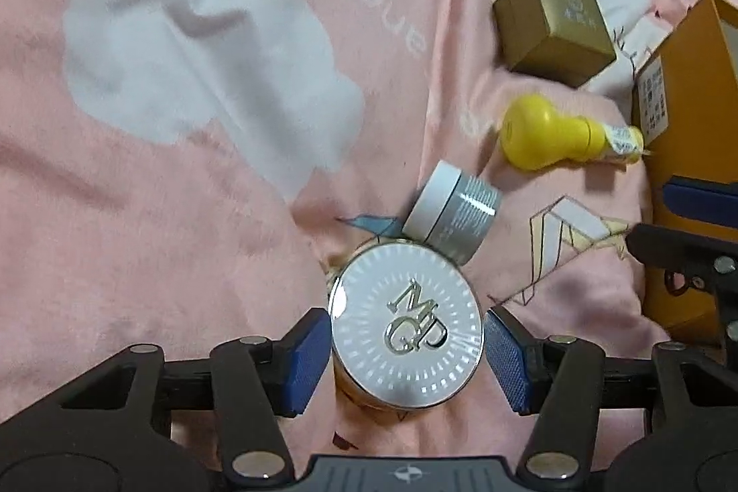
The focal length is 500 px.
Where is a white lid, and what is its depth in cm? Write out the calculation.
Position in the image: (436, 192)
Edges: (411, 237), (452, 166)
Size in pixels = sqrt((452 - 411)^2 + (237 - 166)^2) = 82 px
Real size ≈ 3.8 cm
Depth = focal length * real size / size in pixels = 500 * 3.8 / 82 = 23.2 cm
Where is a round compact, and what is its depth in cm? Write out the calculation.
Position in the image: (406, 326)
Edges: (395, 241), (416, 409)
Size in pixels = sqrt((416 - 395)^2 + (409 - 241)^2) = 169 px
Real size ≈ 7.4 cm
Depth = focal length * real size / size in pixels = 500 * 7.4 / 169 = 21.9 cm
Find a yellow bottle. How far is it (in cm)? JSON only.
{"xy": [537, 135], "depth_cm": 24.3}
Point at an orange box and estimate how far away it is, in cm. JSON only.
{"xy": [723, 78], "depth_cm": 25.3}
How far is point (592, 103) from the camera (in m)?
0.30
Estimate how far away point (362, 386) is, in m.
0.19
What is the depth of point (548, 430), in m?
0.07
